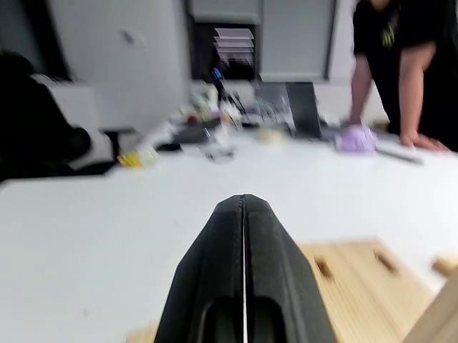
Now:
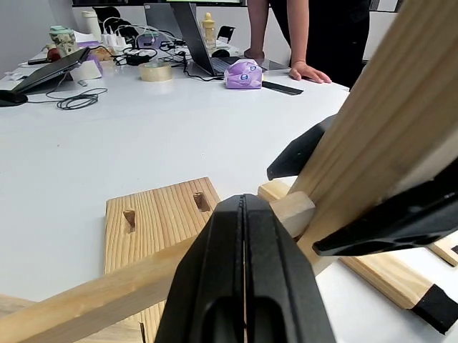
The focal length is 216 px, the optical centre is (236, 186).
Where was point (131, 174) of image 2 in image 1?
[289, 221]
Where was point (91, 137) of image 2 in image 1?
[242, 184]
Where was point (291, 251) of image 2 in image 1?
on the gripper
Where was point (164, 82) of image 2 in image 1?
[281, 144]
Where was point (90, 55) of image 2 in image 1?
[221, 120]
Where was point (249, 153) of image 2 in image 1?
[397, 217]
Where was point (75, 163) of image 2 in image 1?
hidden
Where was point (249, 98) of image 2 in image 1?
[367, 162]
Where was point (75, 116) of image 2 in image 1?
[221, 166]
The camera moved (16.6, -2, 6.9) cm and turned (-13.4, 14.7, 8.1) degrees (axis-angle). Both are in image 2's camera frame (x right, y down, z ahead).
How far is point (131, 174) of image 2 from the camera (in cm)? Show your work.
Match in image 1: (289, 221)
Lens distortion: small
Corrected for the turn = (289, 221) rotated by (13.4, -14.7, -8.1) degrees = (233, 166)
Parallax in x = 233 - 131 = 102 px
Pixels from centre = 233 - 236 = -3 px
Depth = (focal length * move right - pixels from centre * move ahead) / parallax = (216 * 16.6 - (-3) * 6.9) / 102 = (3585.6 - (-20.7)) / 102 = 3606.3 / 102 = 35.4 cm
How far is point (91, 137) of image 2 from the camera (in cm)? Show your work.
Match in image 1: (242, 184)
Lens distortion: small
Corrected for the turn = (242, 184) rotated by (13.4, -14.7, -8.1) degrees = (181, 135)
Parallax in x = 181 - 91 = 90 px
Pixels from centre = 181 - 236 = -55 px
Depth = (focal length * move right - pixels from centre * move ahead) / parallax = (216 * 16.6 - (-55) * 6.9) / 90 = (3585.6 - (-379.5)) / 90 = 3965.1 / 90 = 44.1 cm
